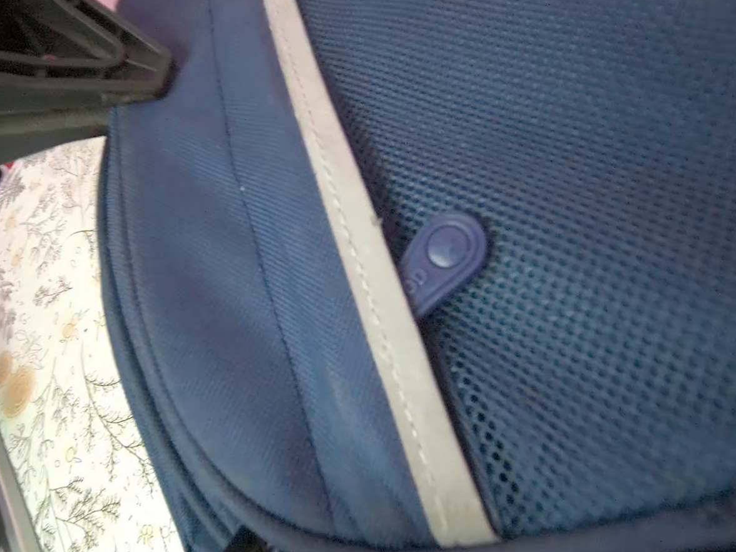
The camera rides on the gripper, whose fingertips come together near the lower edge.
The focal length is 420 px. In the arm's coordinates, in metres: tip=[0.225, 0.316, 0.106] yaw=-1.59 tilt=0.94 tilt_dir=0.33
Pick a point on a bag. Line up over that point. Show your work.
Bag: pixel (659, 428)
Where the gripper would land: (353, 543)
Offset right in the picture ~ 0.060 m
Offset up in the picture ~ 0.018 m
Picture right, in the arm's axes = (cos(yaw), sin(yaw)) = (cos(-1.59), sin(-1.59)) = (-0.019, -1.000)
Picture up, in the arm's axes = (-sin(yaw), cos(yaw)) = (1.000, -0.019)
Move = offset right * picture right + offset up * picture up = 0.060 * (-0.019, -1.000) + 0.018 * (1.000, -0.019) = (0.017, -0.060) m
New position = tip + move = (0.225, 0.316) + (0.017, -0.060) = (0.242, 0.256) m
Distance to move = sqrt(0.017**2 + (-0.060)**2) = 0.062 m
Lined up already (within 0.02 m)? 0.062 >= 0.02, so no
